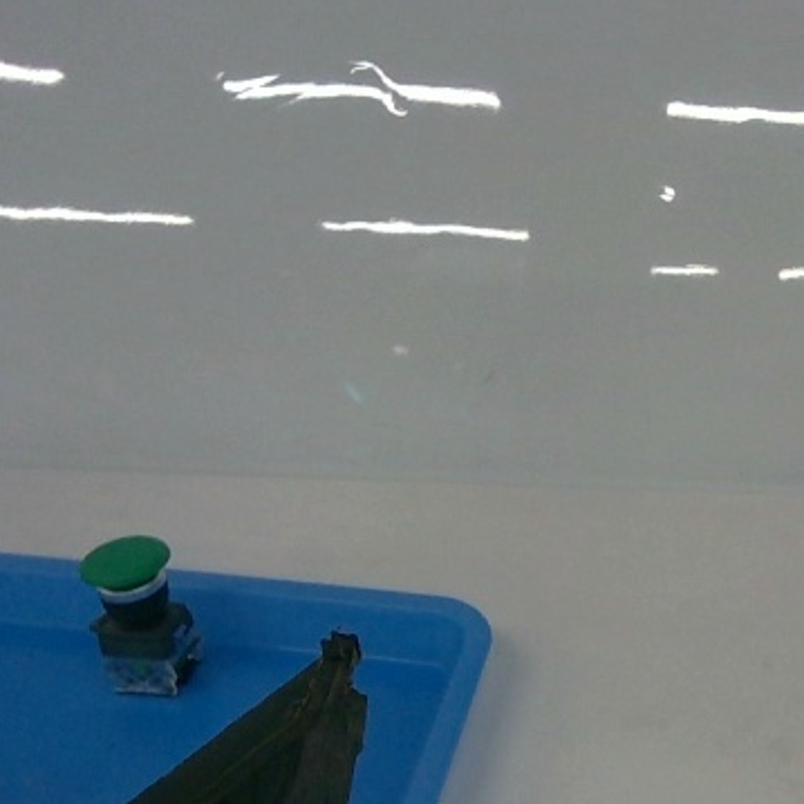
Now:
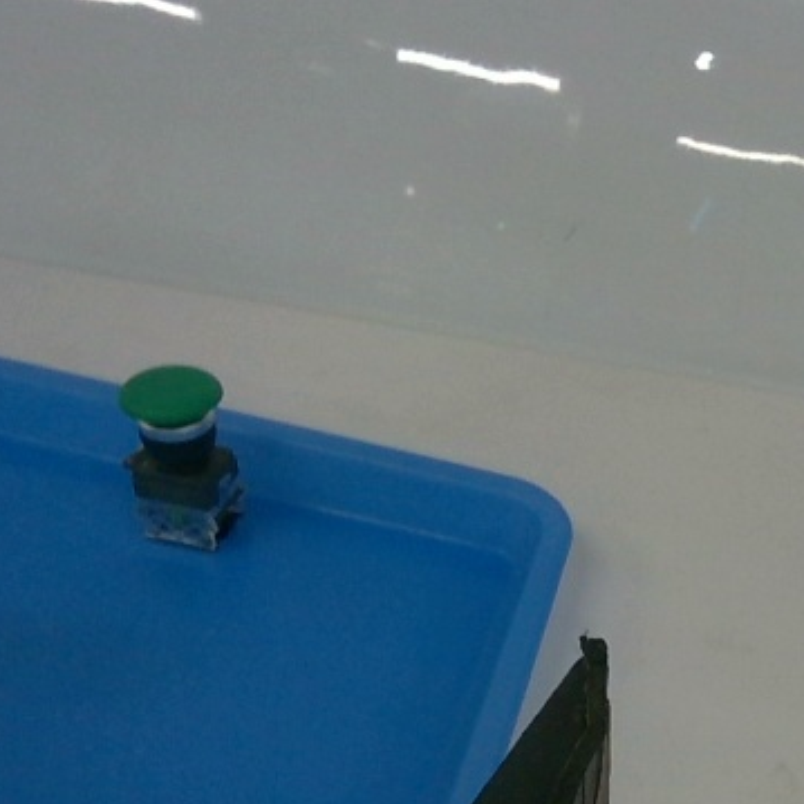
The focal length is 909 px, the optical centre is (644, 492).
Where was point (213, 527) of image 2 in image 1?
[173, 674]
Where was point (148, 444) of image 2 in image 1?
[109, 607]
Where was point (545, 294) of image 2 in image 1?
[475, 431]
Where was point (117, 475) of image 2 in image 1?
[89, 640]
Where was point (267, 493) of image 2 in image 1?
[224, 640]
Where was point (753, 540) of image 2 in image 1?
[670, 625]
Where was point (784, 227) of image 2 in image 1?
[678, 343]
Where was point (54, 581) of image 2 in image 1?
[35, 740]
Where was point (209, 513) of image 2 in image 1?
[168, 662]
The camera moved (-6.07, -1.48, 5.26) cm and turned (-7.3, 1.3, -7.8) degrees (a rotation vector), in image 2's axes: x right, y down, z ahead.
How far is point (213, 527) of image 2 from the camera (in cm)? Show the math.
In image 1: (173, 674)
Lens distortion: small
Without the rotation = (173, 674) rotated by (7.3, -1.3, 7.8) degrees = (140, 491)
Parallax in x = 140 - 213 = -73 px
Pixels from centre = 140 - 644 = -504 px
Depth = (focal length × move right - pixels from centre × move ahead) / parallax = (909 × (-6.07) - (-504) × 5.26) / (-73) = (-5517.63 - (-2651.04)) / (-73) = -2866.59 / (-73) = 39.3 cm
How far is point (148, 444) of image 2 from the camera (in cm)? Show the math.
In image 1: (109, 607)
Lens distortion: small
Without the rotation = (109, 607) rotated by (7.3, -1.3, 7.8) degrees = (80, 416)
Parallax in x = 80 - 148 = -68 px
Pixels from centre = 80 - 644 = -564 px
Depth = (focal length × move right - pixels from centre × move ahead) / parallax = (909 × (-6.07) - (-564) × 5.26) / (-68) = (-5517.63 - (-2966.64)) / (-68) = -2550.99 / (-68) = 37.5 cm
